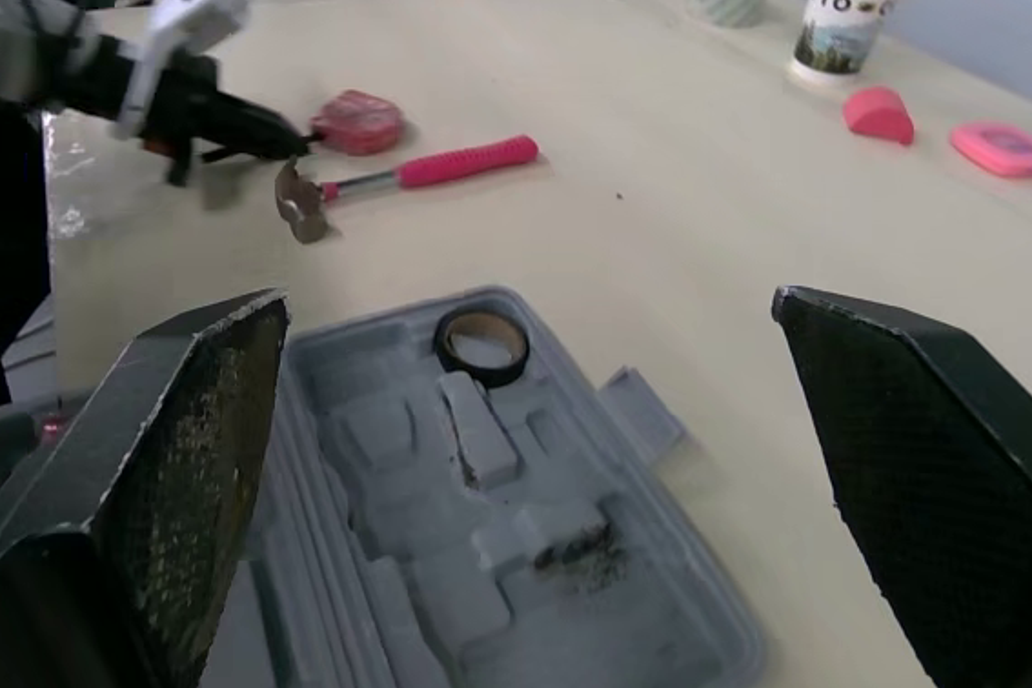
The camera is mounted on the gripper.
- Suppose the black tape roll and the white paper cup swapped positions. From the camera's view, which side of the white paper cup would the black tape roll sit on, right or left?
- Right
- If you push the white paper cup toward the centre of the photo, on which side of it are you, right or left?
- Right
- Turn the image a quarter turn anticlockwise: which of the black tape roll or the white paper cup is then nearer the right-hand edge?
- The black tape roll
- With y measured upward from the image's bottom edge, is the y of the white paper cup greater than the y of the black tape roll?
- Yes
